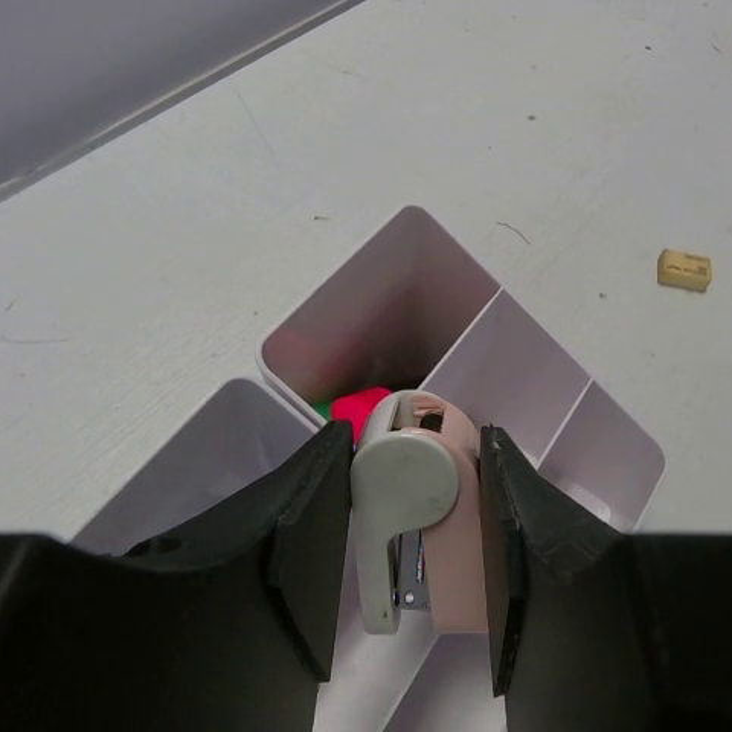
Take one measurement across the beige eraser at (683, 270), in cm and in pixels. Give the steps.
True size ≈ 3.6 cm
Endpoints: (658, 266), (710, 275)
Size in pixels = sqrt((710 - 658)^2 + (275 - 266)^2) = 53 px
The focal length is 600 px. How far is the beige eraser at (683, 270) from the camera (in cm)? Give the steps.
Distance from the camera = focal length * true size / size in pixels = 600 * 3.6 / 53 = 40.8 cm
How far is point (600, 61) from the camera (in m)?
0.549
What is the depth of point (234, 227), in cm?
40.6
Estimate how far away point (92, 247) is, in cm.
38.7
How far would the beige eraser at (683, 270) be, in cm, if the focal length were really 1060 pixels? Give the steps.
Distance from the camera = focal length * true size / size in pixels = 1060 * 3.6 / 53 = 72.0 cm
